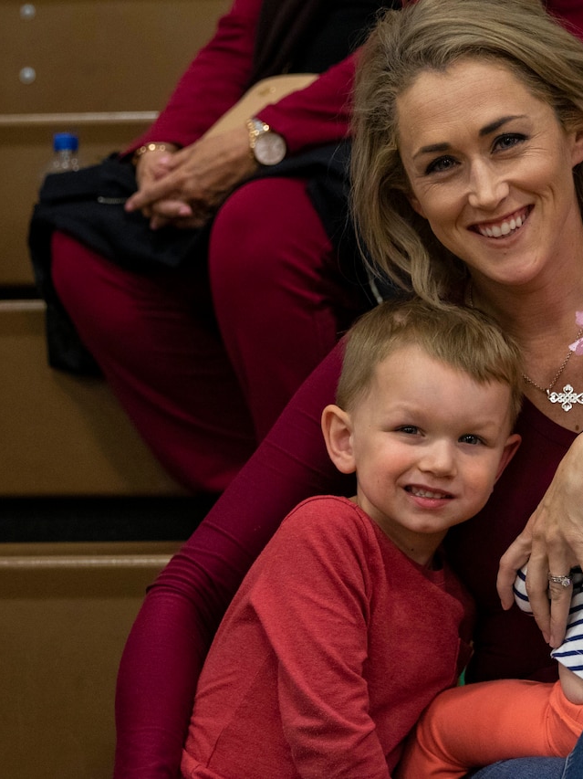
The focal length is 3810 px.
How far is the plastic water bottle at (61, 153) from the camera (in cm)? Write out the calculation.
Opposite edges: (62, 132), (62, 172)
Actual span ≈ 4.1 cm
Span in pixels = 172 − 132 = 40 px
Depth = focal length × actual span / span in pixels = 3810 × 4.1 / 40 = 390.5 cm
